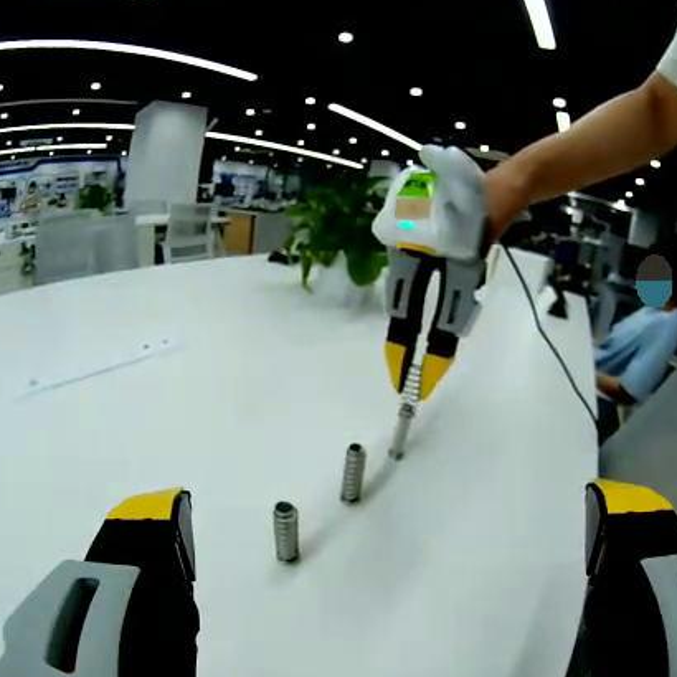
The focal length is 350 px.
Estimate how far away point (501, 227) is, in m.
0.28
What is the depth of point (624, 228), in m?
4.58
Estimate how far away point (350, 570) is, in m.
0.20
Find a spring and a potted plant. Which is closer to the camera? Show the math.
Spring: at (288, 530), depth ≈ 18.8 cm
Potted plant: at (331, 236), depth ≈ 73.6 cm
Compare the depths: 18.8 < 73.6
Answer: spring
